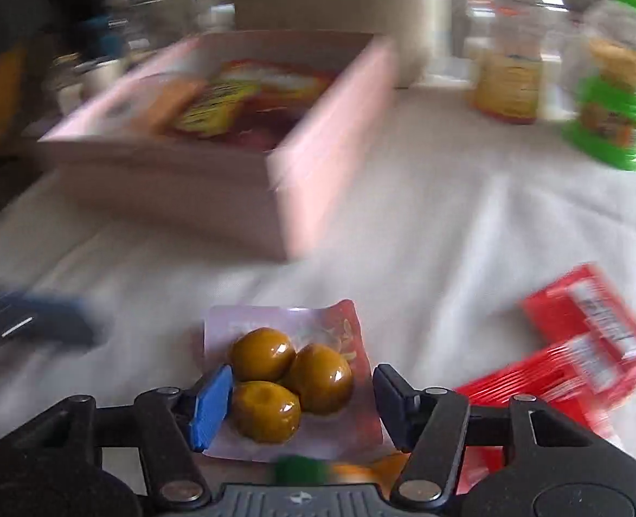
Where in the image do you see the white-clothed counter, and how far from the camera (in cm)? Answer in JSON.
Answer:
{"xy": [458, 235], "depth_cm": 23.0}

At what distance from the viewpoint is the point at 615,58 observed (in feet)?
0.774

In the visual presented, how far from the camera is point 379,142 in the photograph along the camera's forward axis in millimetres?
307

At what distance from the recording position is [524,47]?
28.2cm

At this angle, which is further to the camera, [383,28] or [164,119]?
[383,28]

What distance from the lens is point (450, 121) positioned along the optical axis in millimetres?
328

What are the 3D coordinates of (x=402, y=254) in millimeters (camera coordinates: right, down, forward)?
(47, -2, 223)

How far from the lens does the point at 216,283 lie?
21.7 cm

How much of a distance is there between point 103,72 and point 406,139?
59.1cm

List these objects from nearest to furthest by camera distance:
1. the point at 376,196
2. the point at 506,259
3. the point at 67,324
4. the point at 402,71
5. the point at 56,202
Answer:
1. the point at 67,324
2. the point at 506,259
3. the point at 376,196
4. the point at 56,202
5. the point at 402,71

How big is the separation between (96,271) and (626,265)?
1.114ft

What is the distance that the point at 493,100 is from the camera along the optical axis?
0.322m

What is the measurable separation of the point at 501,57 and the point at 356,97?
161 millimetres

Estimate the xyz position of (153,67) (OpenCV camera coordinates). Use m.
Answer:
(-0.147, -0.175, 0.315)

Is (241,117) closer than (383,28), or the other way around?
(241,117)

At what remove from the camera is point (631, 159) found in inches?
10.57

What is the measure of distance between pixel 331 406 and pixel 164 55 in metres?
0.341

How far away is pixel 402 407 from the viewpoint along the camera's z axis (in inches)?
3.87
